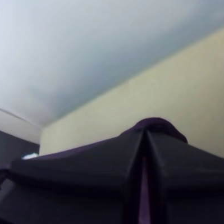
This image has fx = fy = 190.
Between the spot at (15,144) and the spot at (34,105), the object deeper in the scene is the spot at (15,144).
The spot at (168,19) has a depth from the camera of 46.2 cm.
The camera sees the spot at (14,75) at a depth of 76.7 cm.
